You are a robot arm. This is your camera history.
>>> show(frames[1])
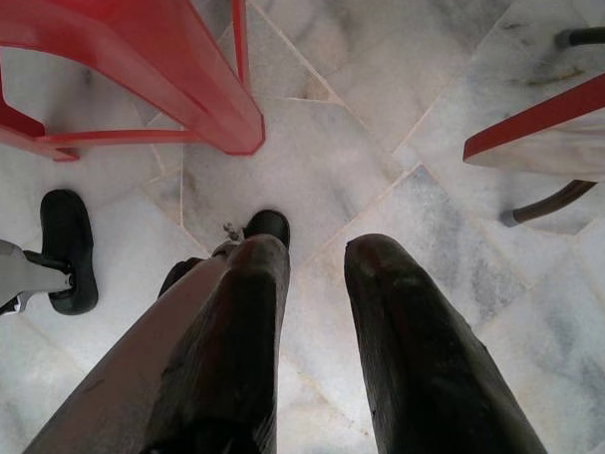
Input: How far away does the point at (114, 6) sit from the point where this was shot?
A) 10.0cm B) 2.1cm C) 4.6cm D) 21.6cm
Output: D
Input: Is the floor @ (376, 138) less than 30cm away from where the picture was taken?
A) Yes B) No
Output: B
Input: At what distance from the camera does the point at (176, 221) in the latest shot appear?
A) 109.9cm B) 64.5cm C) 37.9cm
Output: B
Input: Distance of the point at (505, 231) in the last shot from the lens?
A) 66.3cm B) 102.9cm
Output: A
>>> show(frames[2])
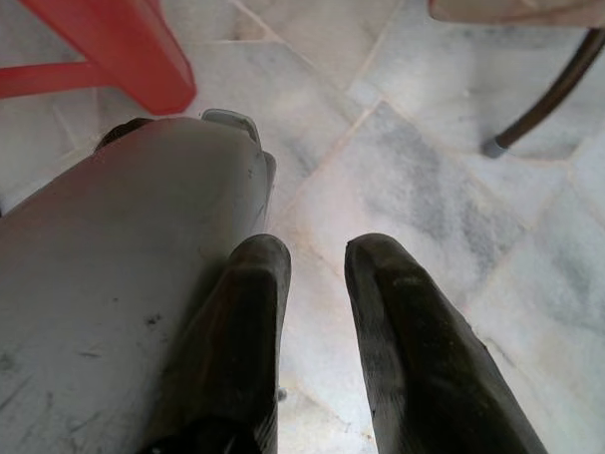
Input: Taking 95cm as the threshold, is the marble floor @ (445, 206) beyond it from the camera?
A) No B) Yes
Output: A
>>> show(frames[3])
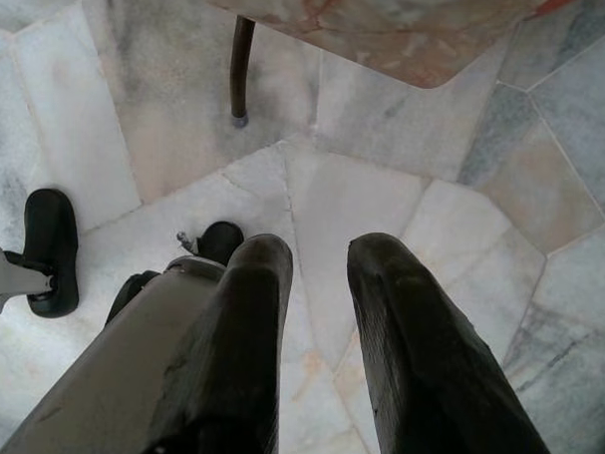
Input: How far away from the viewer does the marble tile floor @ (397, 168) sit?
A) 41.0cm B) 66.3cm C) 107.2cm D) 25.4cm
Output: B
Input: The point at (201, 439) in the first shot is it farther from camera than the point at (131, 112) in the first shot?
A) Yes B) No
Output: B
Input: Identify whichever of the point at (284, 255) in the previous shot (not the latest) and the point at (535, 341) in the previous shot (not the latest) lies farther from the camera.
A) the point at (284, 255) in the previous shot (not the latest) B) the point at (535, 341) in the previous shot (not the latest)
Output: B
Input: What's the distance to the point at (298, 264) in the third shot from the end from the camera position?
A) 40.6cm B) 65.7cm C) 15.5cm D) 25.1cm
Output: B
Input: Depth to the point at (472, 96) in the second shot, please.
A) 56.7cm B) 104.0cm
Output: A
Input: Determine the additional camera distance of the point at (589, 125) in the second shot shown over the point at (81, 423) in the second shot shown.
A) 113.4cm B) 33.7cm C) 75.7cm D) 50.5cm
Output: D
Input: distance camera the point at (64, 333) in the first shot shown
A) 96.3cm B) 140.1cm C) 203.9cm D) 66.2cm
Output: D
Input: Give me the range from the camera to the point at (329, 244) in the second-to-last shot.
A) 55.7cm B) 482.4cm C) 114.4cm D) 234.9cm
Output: A
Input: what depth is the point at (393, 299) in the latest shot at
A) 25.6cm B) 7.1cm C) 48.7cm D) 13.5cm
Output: B
